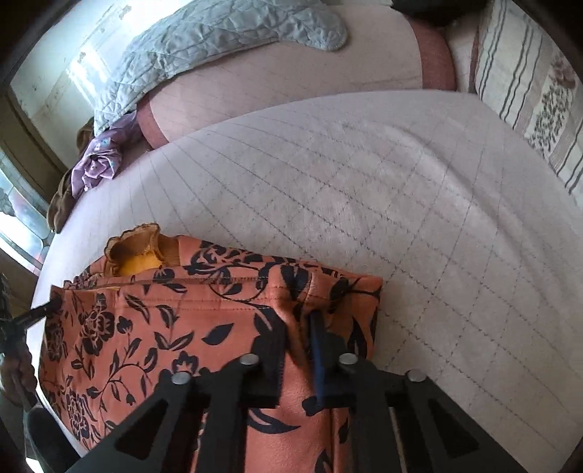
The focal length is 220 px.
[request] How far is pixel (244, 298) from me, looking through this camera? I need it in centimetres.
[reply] Around 15.6 cm.
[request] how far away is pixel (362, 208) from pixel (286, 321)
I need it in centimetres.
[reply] Around 12.5 cm.
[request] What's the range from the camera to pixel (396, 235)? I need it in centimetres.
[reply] Around 17.1 cm.
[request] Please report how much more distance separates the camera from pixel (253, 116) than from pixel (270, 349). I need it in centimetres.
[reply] Around 25.9 cm.
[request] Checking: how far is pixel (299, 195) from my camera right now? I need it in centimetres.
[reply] Around 21.6 cm.
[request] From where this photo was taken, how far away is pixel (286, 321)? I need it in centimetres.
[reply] Around 11.7 cm.
